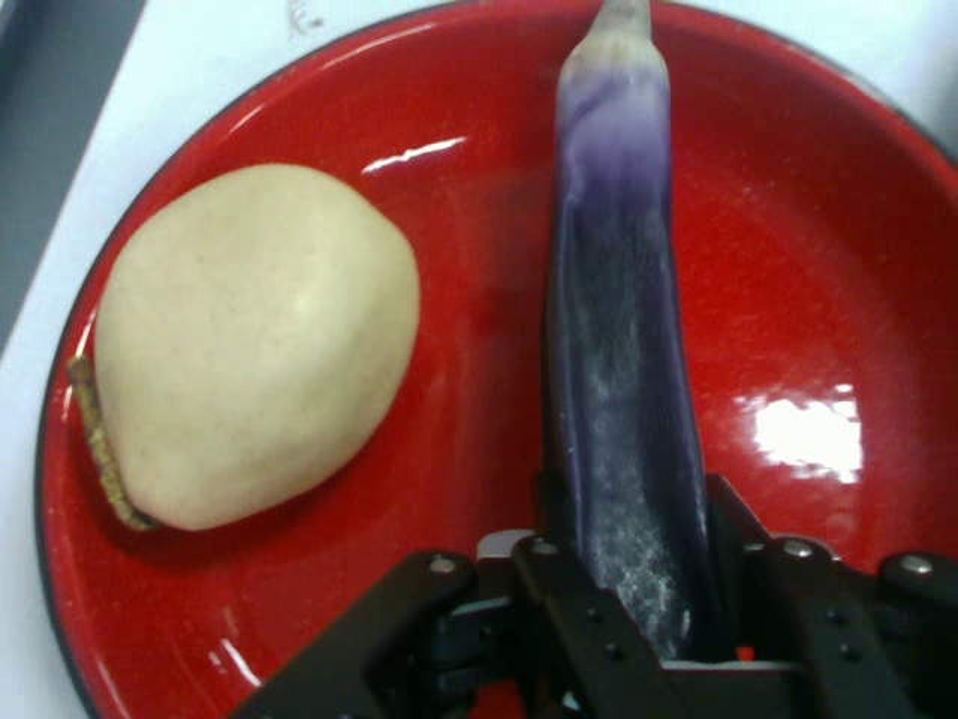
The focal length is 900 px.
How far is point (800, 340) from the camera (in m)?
0.251
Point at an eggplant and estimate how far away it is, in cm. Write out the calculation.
Location: (621, 361)
Edge pixels: (544, 340), (680, 324)
Size in the image = √((680 - 544)² + (340 - 324)²) = 137 px
Actual size ≈ 2.8 cm
Depth = focal length × actual size / size in the image = 900 × 2.8 / 137 = 18.4 cm
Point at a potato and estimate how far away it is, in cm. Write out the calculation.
Location: (247, 345)
Edge pixels: (79, 406), (417, 275)
Size in the image = √((417 - 79)² + (406 - 275)²) = 362 px
Actual size ≈ 8.5 cm
Depth = focal length × actual size / size in the image = 900 × 8.5 / 362 = 21.1 cm
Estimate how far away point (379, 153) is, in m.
0.279
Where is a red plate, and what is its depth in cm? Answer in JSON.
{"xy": [837, 270], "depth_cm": 25.3}
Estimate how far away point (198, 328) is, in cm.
19.7
